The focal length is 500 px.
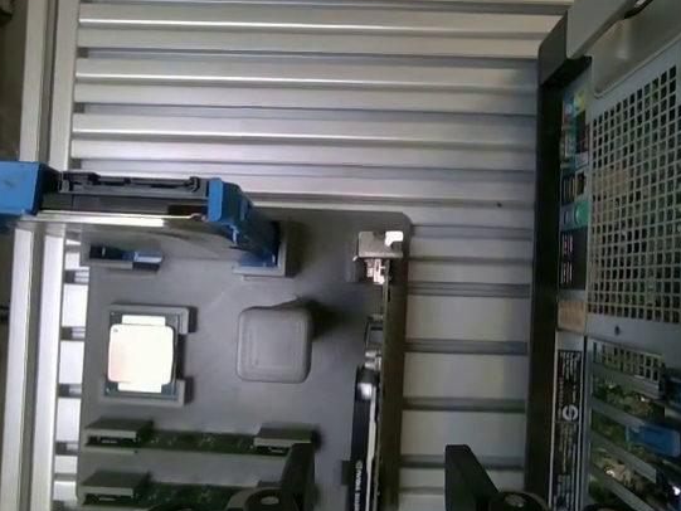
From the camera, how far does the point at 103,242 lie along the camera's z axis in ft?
0.909

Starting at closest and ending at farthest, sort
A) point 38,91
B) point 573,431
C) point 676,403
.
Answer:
point 676,403 → point 573,431 → point 38,91

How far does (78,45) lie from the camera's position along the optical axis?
357 mm

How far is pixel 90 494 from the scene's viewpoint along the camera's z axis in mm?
307

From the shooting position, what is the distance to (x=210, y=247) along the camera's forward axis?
0.255 metres

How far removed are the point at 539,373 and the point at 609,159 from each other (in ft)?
0.459

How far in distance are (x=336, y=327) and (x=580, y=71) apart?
220mm

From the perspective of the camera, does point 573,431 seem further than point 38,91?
No

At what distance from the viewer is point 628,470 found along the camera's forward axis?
253 mm

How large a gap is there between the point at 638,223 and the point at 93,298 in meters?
0.332

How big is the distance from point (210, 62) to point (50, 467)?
0.304 meters

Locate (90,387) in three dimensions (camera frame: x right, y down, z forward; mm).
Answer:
(-170, 89, 332)

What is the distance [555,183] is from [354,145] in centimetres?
13.6

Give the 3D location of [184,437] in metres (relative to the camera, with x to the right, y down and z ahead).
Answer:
(-0.103, 0.120, 0.322)

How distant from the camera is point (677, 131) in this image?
0.680 feet

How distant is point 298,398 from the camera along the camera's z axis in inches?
13.10

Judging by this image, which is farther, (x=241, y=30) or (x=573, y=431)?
(x=241, y=30)

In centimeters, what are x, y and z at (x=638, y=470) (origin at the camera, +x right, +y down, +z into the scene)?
(14.6, 10.5, 23.7)

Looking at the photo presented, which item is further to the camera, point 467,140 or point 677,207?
point 467,140

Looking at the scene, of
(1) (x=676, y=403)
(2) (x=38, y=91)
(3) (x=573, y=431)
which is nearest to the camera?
(1) (x=676, y=403)

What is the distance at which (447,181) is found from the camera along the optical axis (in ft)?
1.130

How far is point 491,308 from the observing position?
13.38 inches

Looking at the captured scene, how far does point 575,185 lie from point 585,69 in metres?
0.068
